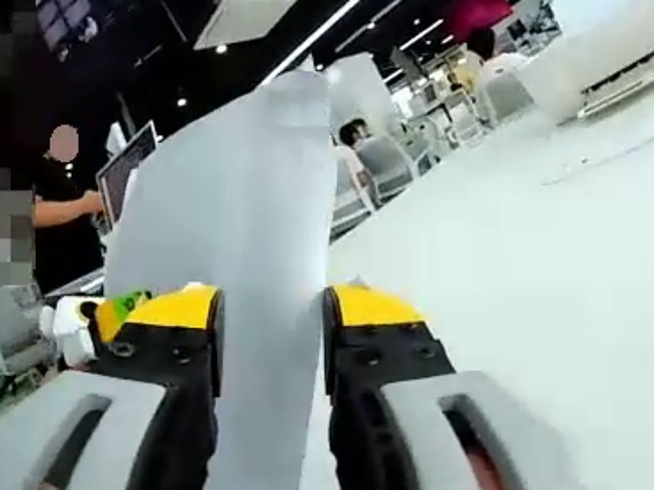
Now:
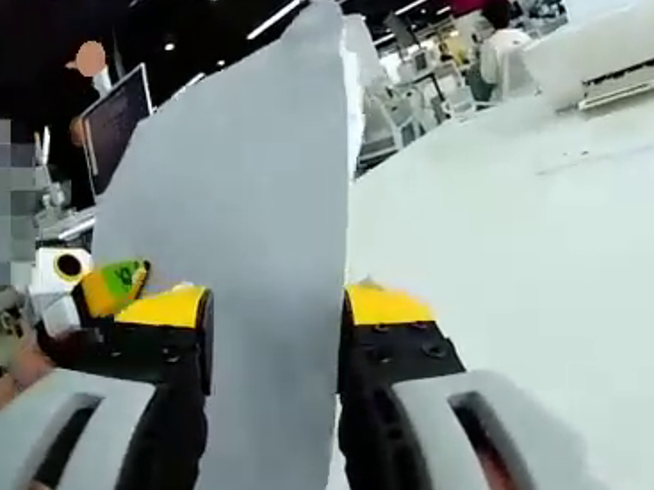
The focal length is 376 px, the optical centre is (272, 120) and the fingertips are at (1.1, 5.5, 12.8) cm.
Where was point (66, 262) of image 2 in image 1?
[86, 307]
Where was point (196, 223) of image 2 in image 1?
[193, 251]
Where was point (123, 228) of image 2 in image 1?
[132, 264]
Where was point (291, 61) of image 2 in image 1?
[270, 101]
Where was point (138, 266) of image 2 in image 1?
[146, 293]
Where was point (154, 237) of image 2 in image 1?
[159, 270]
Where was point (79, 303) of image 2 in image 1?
[93, 334]
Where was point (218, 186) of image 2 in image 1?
[208, 217]
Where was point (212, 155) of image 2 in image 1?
[203, 192]
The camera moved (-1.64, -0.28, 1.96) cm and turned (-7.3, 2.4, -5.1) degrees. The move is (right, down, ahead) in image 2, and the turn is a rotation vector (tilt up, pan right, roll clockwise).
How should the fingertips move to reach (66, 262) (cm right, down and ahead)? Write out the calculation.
In image 1: (86, 307)
Lens distortion: too large to triangulate
Estimated depth ≈ 26.1 cm
Right of the camera ≈ -17.0 cm
Down from the camera ≈ 11.8 cm
Offset = (right, down, depth) - fingertips = (-17.0, 11.8, 26.1) - (1.1, 5.5, 12.8) = (-18.1, 6.3, 13.3) cm
Between the fingers? no
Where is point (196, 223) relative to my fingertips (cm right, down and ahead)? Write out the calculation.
In image 1: (193, 251)
Lens distortion: too large to triangulate
Estimated depth ≈ 16.5 cm
Right of the camera ≈ -3.4 cm
Down from the camera ≈ 4.7 cm
Offset = (right, down, depth) - fingertips = (-3.4, 4.7, 16.5) - (1.1, 5.5, 12.8) = (-4.5, -0.8, 3.7) cm
Between the fingers? no
